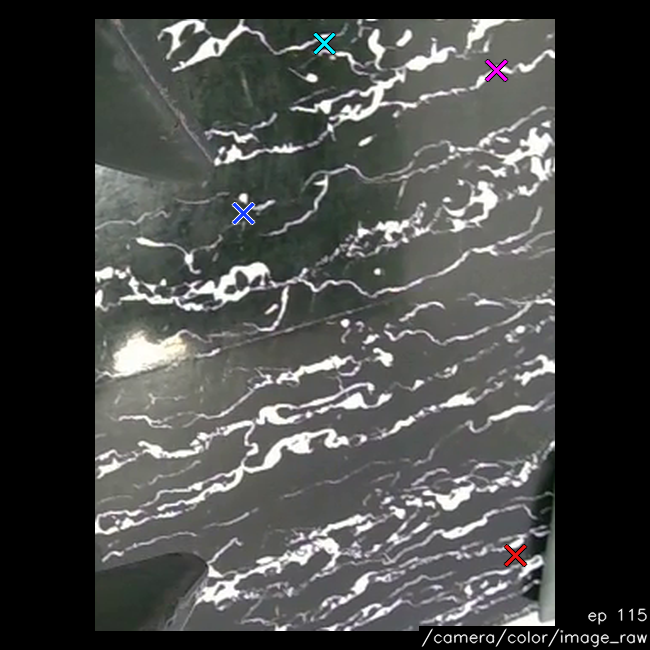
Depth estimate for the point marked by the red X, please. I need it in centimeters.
I'd say 76.7cm.

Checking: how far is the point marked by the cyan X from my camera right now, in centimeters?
About 44.2cm from the camera.

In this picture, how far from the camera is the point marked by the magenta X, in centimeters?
The point marked by the magenta X sits about 49.1cm away.

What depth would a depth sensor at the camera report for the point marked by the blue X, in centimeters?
47.3cm.

